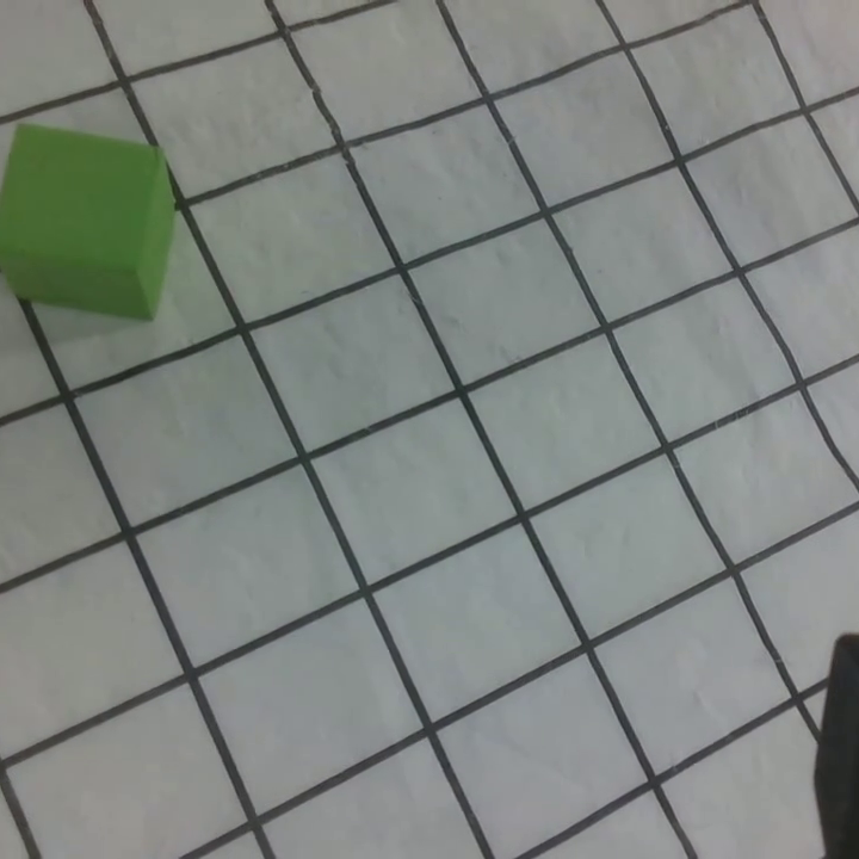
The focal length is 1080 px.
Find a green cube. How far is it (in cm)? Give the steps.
Location: (84, 224)
Opposite edges: (68, 305), (99, 136)
Size in the image = √((99 − 68)² + (305 − 136)²) = 172 px
Real size ≈ 4.4 cm
Distance = focal length × real size ÷ size in the image = 1080 × 4.4 ÷ 172 = 27.6 cm
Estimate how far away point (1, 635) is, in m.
0.265
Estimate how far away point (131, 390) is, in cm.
28.5
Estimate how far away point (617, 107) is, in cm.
33.3
